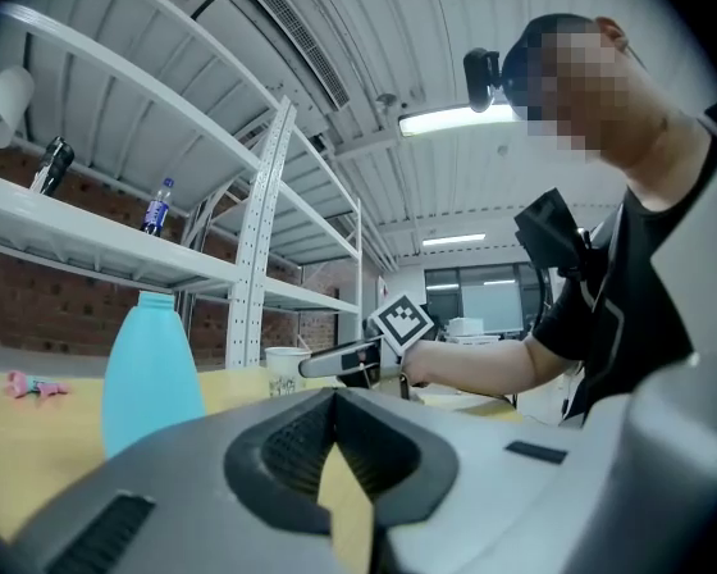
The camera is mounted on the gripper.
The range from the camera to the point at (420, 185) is 2.63 metres.
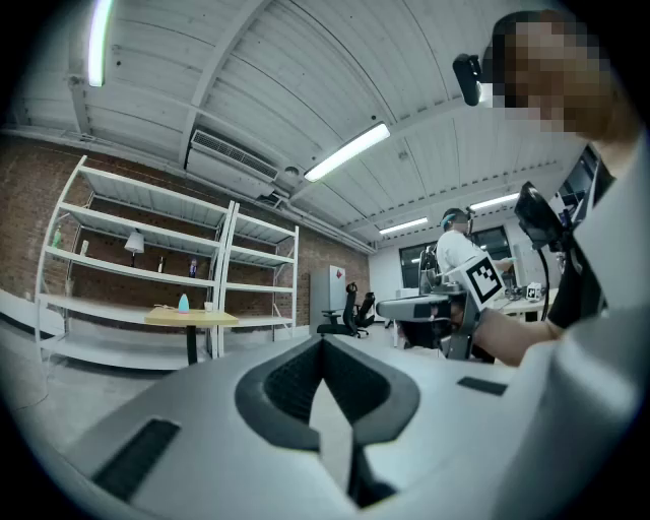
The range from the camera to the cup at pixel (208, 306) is 1.05 metres.
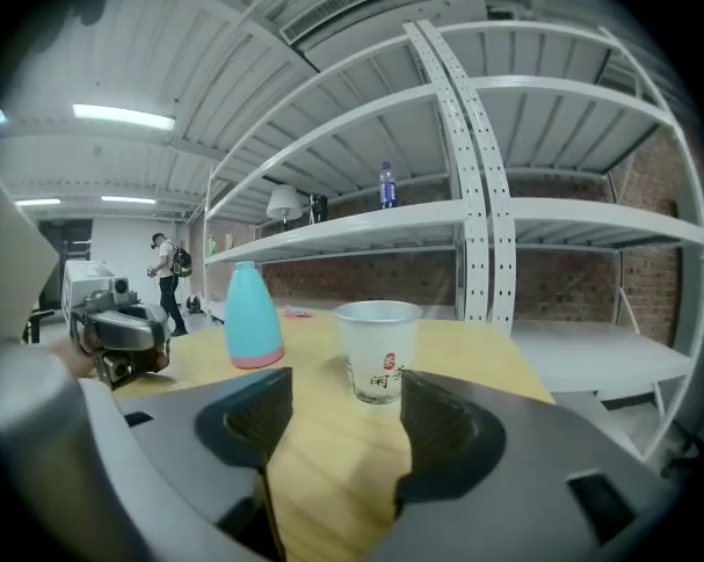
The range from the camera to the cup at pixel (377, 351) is 0.12 metres.
